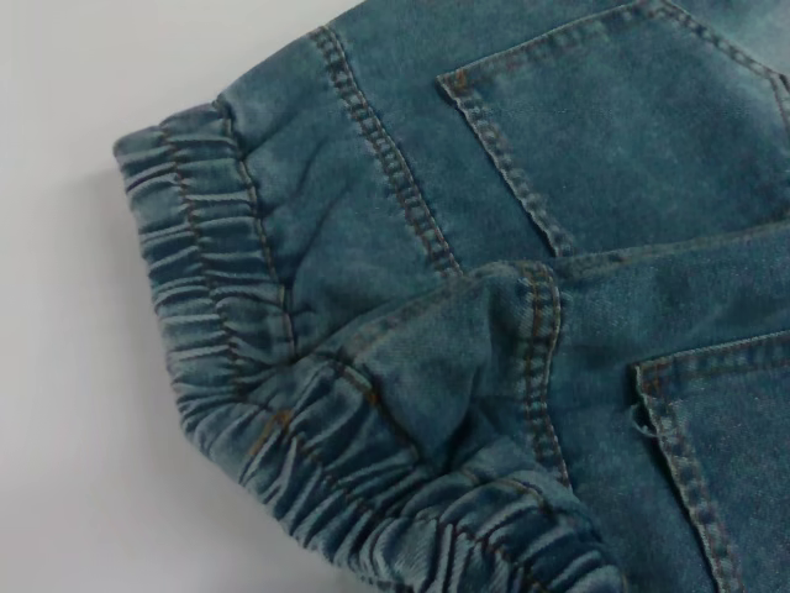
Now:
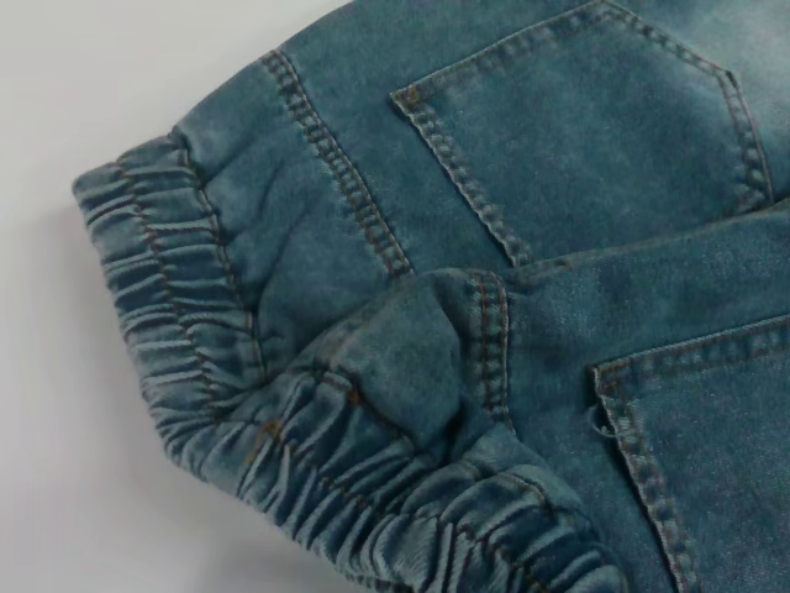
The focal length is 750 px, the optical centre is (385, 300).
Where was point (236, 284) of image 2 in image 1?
[272, 257]
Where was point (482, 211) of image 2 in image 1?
[525, 199]
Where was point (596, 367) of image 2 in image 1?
[638, 365]
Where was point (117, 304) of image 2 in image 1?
[151, 276]
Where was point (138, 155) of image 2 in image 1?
[182, 121]
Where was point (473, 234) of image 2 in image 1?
[516, 221]
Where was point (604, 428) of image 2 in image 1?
[645, 427]
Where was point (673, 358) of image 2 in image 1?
[717, 360]
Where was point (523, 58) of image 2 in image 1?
[574, 50]
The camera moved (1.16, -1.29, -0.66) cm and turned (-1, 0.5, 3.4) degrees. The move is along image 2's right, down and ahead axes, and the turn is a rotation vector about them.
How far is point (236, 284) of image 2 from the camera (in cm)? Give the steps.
Same point in image 1: (272, 257)
Lens distortion: small
Corrected for the turn = (272, 257) rotated by (1, -0.5, -3.4) degrees = (262, 251)
Parallax in y = 251 - 284 = -33 px
Pixels from centre = 251 - 300 = -49 px
Depth = (focal length * move down - pixels from centre * move ahead) / parallax = (750 * (-1.29) - (-49) * (-0.66)) / (-33) = (-967.5 - 32.34) / (-33) = -999.84 / (-33) = 30.3 cm
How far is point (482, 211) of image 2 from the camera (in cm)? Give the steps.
Same point in image 1: (525, 199)
Lens distortion: small
Corrected for the turn = (525, 199) rotated by (1, -0.5, -3.4) degrees = (512, 178)
Parallax in y = 178 - 211 = -33 px
Pixels from centre = 178 - 300 = -122 px
Depth = (focal length * move down - pixels from centre * move ahead) / parallax = (750 * (-1.29) - (-122) * (-0.66)) / (-33) = (-967.5 - 80.52) / (-33) = -1048.02 / (-33) = 31.8 cm
